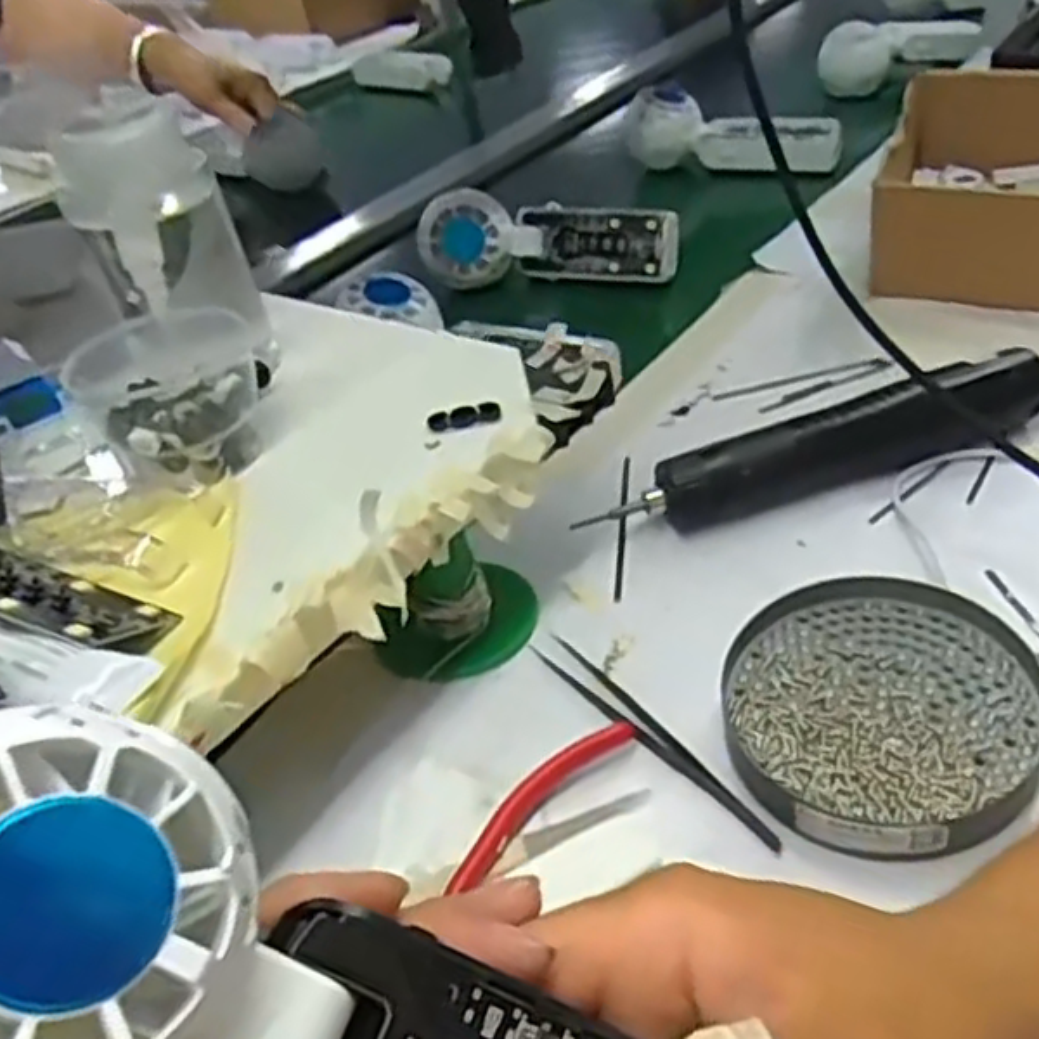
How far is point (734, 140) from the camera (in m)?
0.791
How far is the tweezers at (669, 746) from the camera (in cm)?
38.8
